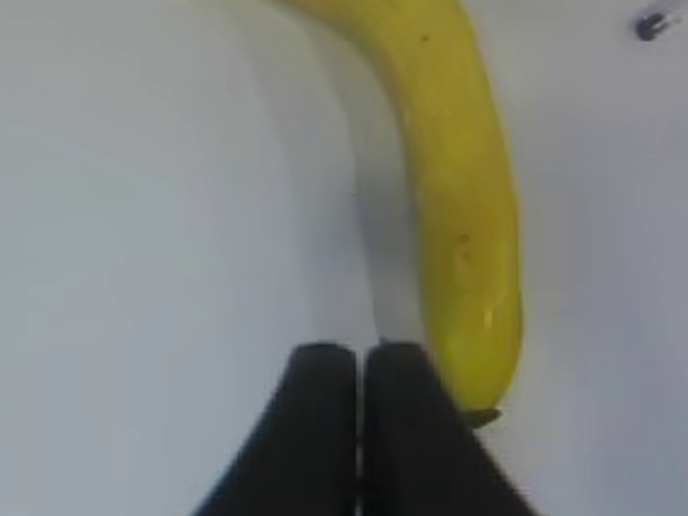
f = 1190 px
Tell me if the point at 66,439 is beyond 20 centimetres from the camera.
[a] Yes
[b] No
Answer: [a]
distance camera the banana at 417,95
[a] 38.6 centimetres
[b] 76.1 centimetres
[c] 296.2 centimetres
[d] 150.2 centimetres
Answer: [a]
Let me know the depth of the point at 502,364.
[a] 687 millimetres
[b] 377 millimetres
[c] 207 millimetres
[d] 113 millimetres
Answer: [b]
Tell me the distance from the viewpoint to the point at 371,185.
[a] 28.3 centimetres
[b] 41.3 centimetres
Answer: [b]
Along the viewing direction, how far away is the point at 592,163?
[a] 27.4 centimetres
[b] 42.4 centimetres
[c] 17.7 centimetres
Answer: [b]
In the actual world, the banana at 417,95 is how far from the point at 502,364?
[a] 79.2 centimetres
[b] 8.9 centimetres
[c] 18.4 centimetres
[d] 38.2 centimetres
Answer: [b]
